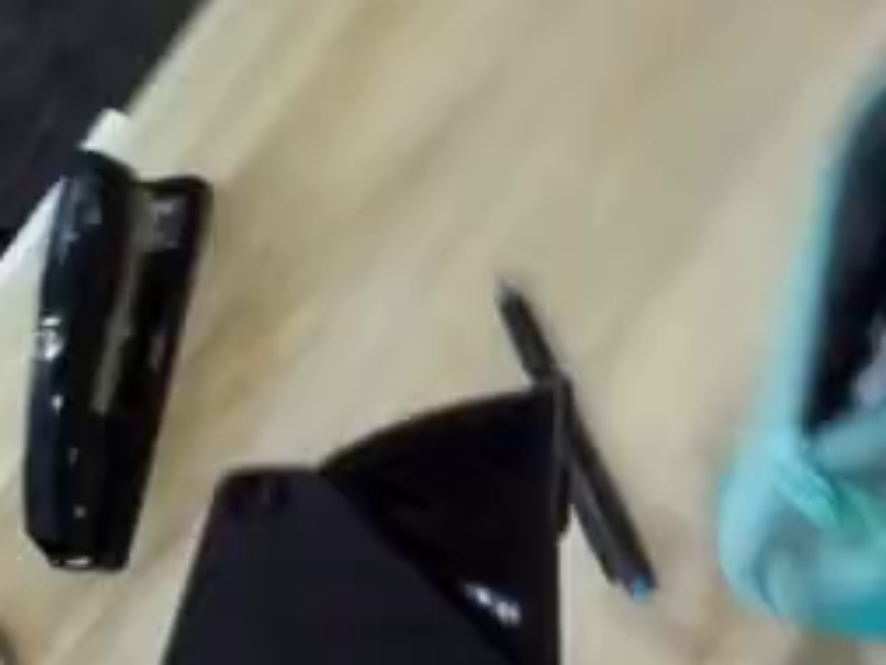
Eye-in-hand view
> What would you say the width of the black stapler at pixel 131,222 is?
59 mm.
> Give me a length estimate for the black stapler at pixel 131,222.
171 mm.
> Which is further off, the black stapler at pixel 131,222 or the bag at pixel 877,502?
The black stapler.
